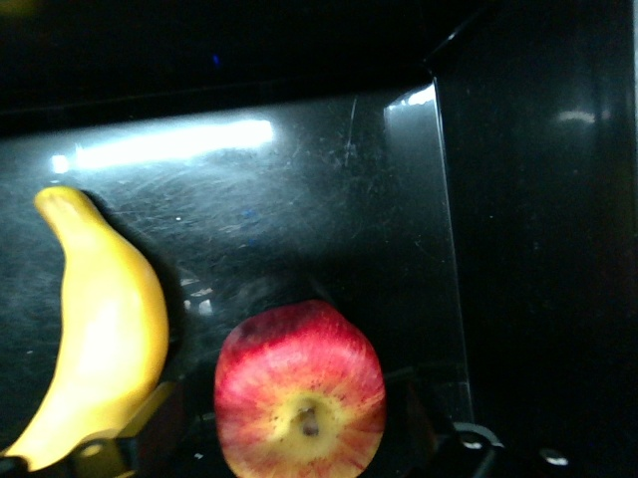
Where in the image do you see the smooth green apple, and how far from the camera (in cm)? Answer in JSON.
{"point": null, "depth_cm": null}

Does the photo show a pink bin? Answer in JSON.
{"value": false}

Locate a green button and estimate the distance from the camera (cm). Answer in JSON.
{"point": null, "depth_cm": null}

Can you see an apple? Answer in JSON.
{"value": true}

